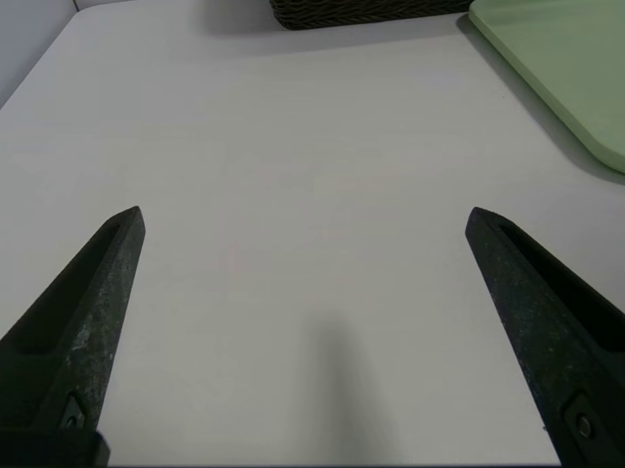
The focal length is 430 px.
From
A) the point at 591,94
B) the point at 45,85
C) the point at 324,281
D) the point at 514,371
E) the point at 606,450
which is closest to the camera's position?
the point at 606,450

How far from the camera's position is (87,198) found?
0.27 meters

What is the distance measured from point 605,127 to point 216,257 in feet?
0.84

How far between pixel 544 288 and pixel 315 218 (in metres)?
0.17

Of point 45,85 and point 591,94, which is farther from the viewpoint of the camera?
point 45,85

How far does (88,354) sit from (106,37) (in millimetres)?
479

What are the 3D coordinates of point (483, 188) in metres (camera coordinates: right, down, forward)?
(0.098, -0.027, 0.262)

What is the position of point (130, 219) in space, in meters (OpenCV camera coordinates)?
(-0.047, -0.004, 0.109)

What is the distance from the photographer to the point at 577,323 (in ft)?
0.28

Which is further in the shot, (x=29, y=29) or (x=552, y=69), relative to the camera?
(x=29, y=29)

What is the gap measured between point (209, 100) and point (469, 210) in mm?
218

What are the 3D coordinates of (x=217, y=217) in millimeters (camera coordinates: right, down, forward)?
(-57, -10, 254)

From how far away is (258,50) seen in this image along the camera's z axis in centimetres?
40.1

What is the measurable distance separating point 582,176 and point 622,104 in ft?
0.28

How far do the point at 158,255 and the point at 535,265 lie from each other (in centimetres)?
19.1

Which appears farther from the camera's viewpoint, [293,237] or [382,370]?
[293,237]

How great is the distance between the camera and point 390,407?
17.7 centimetres

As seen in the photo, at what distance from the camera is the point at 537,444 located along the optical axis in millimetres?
168

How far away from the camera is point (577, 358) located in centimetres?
8.1

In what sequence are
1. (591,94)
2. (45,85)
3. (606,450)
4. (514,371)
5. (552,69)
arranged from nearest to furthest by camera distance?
(606,450) < (514,371) < (591,94) < (552,69) < (45,85)

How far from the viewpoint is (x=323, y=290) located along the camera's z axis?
0.711 ft

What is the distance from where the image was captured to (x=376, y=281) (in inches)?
8.65

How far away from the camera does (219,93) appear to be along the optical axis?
352 mm
